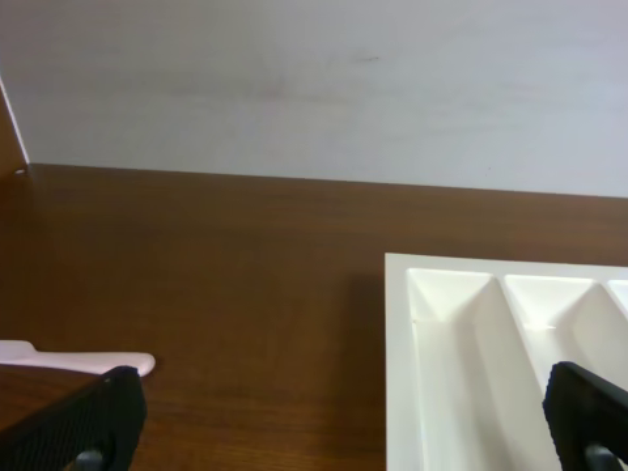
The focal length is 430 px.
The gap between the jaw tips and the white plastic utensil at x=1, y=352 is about 13.8 inches.
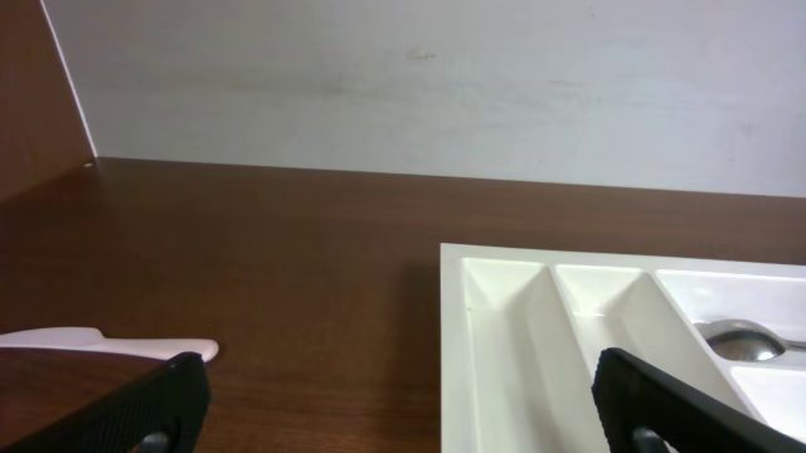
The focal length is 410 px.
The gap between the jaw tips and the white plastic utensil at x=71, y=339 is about 13.8 inches.
